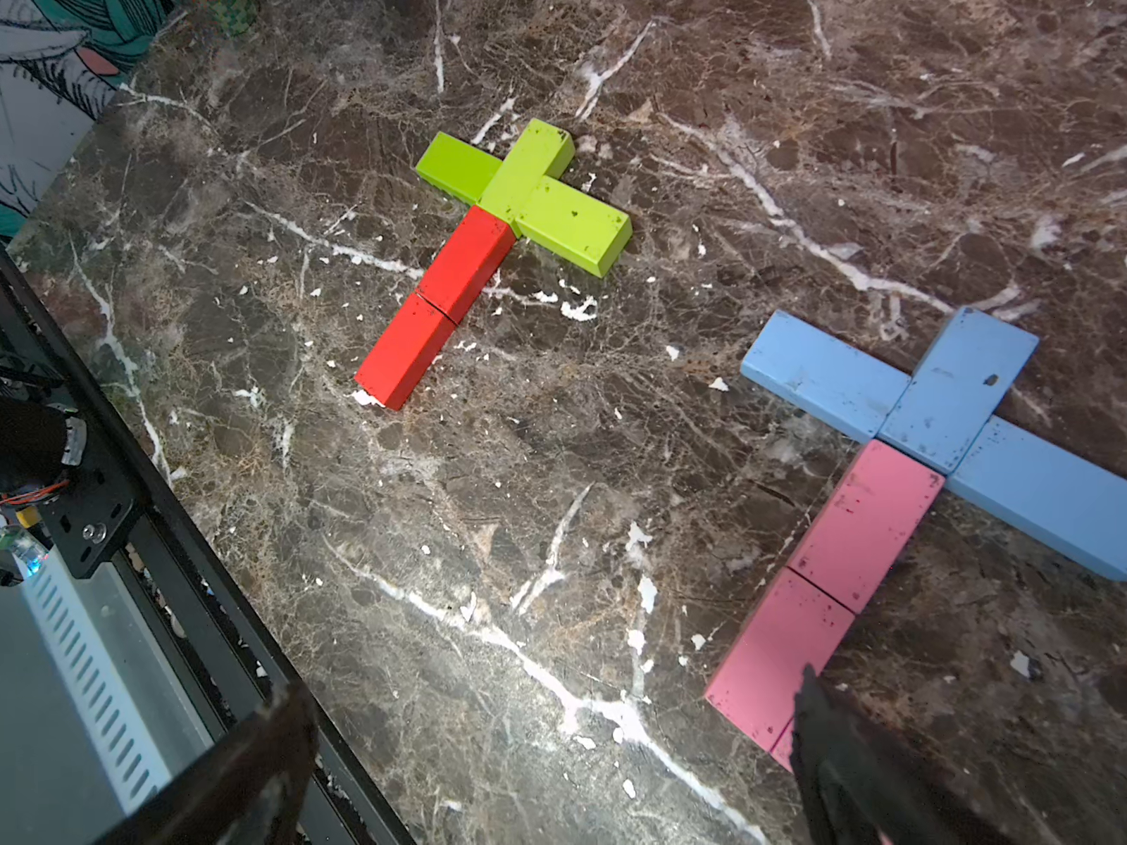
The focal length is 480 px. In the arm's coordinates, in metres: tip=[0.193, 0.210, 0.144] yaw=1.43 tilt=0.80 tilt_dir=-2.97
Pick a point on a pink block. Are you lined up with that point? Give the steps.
Pink block: at (845, 555)
Spot straight below the gripper: (638, 637)
Error right in the image ≈ 0.085 m
Error up in the image ≈ 0.033 m
Image right, in the arm's axes = (cos(yaw), sin(yaw)) = (cos(1.43), sin(1.43)) = (0.140, 0.990)
Image up, in the arm's axes = (-sin(yaw), cos(yaw)) = (-0.990, 0.140)
Move = error right × image right + error up × image up = 0.085 × (0.140, 0.990) + 0.033 × (-0.990, 0.140) = (-0.021, 0.089) m
New position = tip + move = (0.193, 0.210) + (-0.021, 0.089) = (0.172, 0.299) m
Distance to move = √((-0.021)² + 0.089²) = 0.091 m
Lined up (within 0.02 m)? 0.091 ≥ 0.02, so no
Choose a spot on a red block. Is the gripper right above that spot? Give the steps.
Red block: at (479, 244)
Spot straight below the gripper: (638, 637)
Error right in the image ≈ -0.082 m
Error up in the image ≈ 0.199 m
Image right, in the arm's axes = (cos(yaw), sin(yaw)) = (cos(1.43), sin(1.43)) = (0.140, 0.990)
Image up, in the arm's axes = (-sin(yaw), cos(yaw)) = (-0.990, 0.140)
Move = error right × image right + error up × image up = -0.082 × (0.140, 0.990) + 0.199 × (-0.990, 0.140) = (-0.208, -0.053) m
New position = tip + move = (0.193, 0.210) + (-0.208, -0.053) = (-0.015, 0.157) m
Distance to move = √((-0.208)² + (-0.053)²) = 0.215 m
Lined up (within 0.02 m)? 0.215 ≥ 0.02, so no
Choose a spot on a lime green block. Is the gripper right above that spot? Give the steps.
Lime green block: at (455, 165)
Spot straight below the gripper: (638, 637)
Error right in the image ≈ -0.100 m
Error up in the image ≈ 0.256 m
Image right, in the arm's axes = (cos(yaw), sin(yaw)) = (cos(1.43), sin(1.43)) = (0.140, 0.990)
Image up, in the arm's axes = (-sin(yaw), cos(yaw)) = (-0.990, 0.140)
Move = error right × image right + error up × image up = -0.100 × (0.140, 0.990) + 0.256 × (-0.990, 0.140) = (-0.267, -0.063) m
New position = tip + move = (0.193, 0.210) + (-0.267, -0.063) = (-0.074, 0.147) m
Distance to move = √((-0.267)² + (-0.063)²) = 0.274 m
Lined up (within 0.02 m)? 0.274 ≥ 0.02, so no
